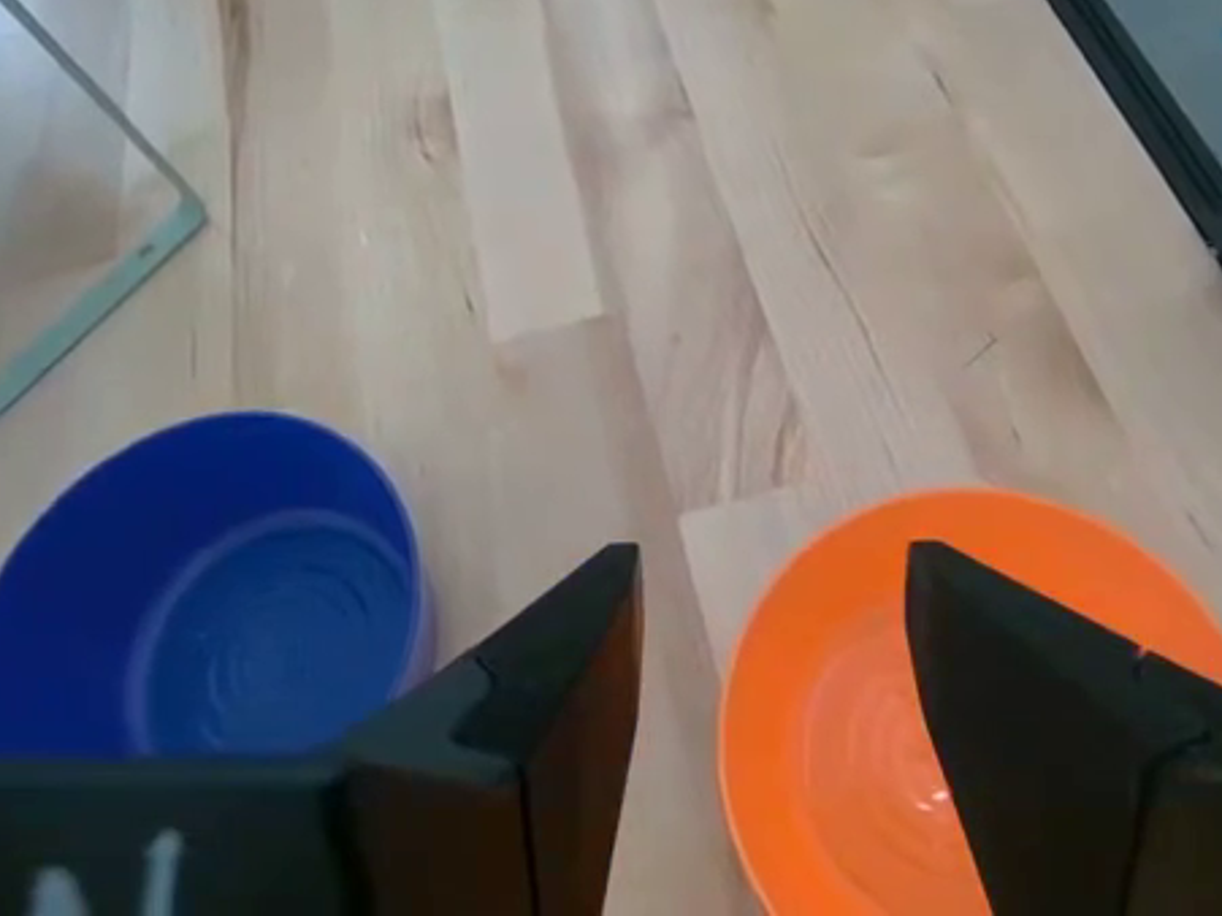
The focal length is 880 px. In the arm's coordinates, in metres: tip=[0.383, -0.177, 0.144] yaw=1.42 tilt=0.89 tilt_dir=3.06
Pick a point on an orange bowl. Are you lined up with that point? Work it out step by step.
Orange bowl: at (846, 833)
Where the gripper would land if lowered straight down: (789, 771)
Error right in the picture ≈ 0.014 m
Error up in the picture ≈ -0.013 m
Picture right, in the arm's axes = (cos(yaw), sin(yaw)) = (cos(1.42), sin(1.42)) = (0.150, 0.989)
Picture up, in the arm's axes = (-sin(yaw), cos(yaw)) = (-0.989, 0.150)
Move = error right * picture right + error up * picture up = 0.014 * (0.150, 0.989) + (-0.013) * (-0.989, 0.150) = (0.015, 0.012) m
Goal = tip + move = (0.383, -0.177) + (0.015, 0.012) = (0.398, -0.165) m
Distance to move = sqrt(0.015^2 + 0.012^2) = 0.019 m
Lined up (within 0.02 m)? 0.019 < 0.02, so yes
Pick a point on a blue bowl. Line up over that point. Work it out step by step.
Blue bowl: at (209, 621)
Where the gripper would land if lowered straight down: (789, 771)
Error right in the picture ≈ -0.172 m
Error up in the picture ≈ 0.048 m
Picture right, in the arm's axes = (cos(yaw), sin(yaw)) = (cos(1.42), sin(1.42)) = (0.150, 0.989)
Picture up, in the arm's axes = (-sin(yaw), cos(yaw)) = (-0.989, 0.150)
Move = error right * picture right + error up * picture up = -0.172 * (0.150, 0.989) + 0.048 * (-0.989, 0.150) = (-0.073, -0.163) m
Goal = tip + move = (0.383, -0.177) + (-0.073, -0.163) = (0.310, -0.340) m
Distance to move = sqrt((-0.073)^2 + (-0.163)^2) = 0.179 m
Lined up before moving (within 0.02 m)? 0.179 >= 0.02, so no
